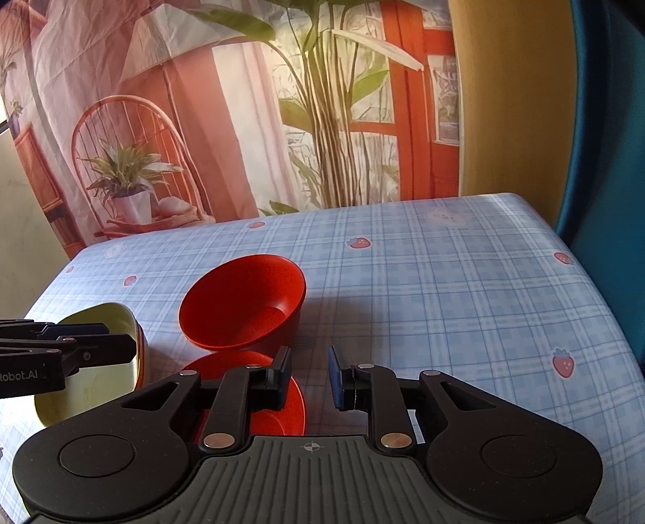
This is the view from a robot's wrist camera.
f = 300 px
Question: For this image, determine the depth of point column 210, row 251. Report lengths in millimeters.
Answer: Somewhere near 446 millimetres.

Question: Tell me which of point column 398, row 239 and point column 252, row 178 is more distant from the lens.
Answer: It's point column 252, row 178.

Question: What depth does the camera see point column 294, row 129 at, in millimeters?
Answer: Roughly 482 millimetres.

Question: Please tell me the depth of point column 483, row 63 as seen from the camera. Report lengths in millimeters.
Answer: The camera is 334 millimetres from point column 483, row 63.

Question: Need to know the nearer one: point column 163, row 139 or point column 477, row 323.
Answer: That would be point column 477, row 323.

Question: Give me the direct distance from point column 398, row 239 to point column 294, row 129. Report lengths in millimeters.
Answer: roughly 274 millimetres

